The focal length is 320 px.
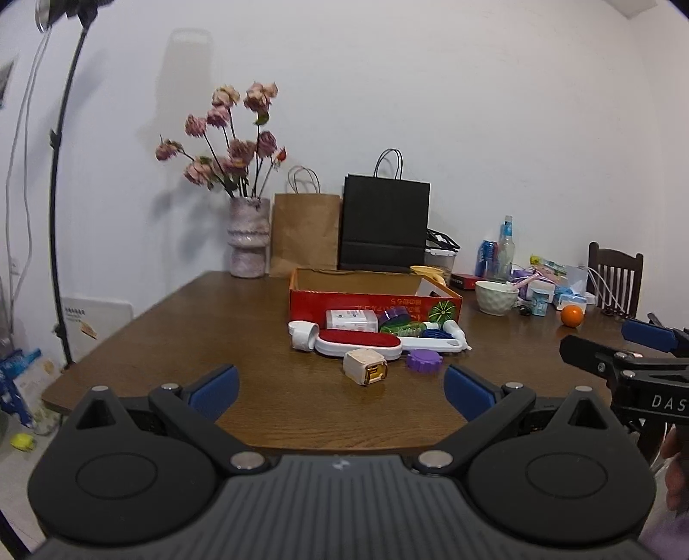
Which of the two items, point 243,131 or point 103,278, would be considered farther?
point 103,278

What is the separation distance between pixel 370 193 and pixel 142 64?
102.6cm

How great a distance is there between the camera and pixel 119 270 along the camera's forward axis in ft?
3.293

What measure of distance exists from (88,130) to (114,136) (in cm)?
16.5

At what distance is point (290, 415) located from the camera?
327 mm

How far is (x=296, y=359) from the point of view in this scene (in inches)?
18.03

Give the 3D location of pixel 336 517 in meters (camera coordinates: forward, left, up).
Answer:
(0.044, 0.001, -0.038)

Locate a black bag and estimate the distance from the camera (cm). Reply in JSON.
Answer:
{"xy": [385, 224], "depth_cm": 92.8}

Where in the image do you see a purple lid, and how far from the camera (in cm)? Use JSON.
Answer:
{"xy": [424, 361], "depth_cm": 44.5}

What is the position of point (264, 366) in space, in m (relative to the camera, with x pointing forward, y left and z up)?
(0.429, 0.110, -0.109)

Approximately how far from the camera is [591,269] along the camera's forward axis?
1001 mm

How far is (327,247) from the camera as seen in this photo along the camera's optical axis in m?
0.961

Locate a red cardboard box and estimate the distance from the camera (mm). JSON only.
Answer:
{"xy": [374, 299], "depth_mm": 579}

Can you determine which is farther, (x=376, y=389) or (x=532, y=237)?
(x=532, y=237)

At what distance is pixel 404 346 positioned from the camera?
1.597 feet

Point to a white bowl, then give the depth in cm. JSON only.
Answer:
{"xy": [496, 297], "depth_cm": 72.0}

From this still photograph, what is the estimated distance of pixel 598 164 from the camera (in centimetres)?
101.7

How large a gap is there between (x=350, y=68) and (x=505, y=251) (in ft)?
2.731

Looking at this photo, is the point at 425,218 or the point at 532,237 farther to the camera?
the point at 532,237

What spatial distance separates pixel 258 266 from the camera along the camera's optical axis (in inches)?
37.29

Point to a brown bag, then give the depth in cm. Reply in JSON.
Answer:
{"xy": [305, 232], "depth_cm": 96.2}

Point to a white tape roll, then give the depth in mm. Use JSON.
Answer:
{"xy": [303, 334], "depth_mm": 467}

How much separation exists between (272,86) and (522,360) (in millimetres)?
795
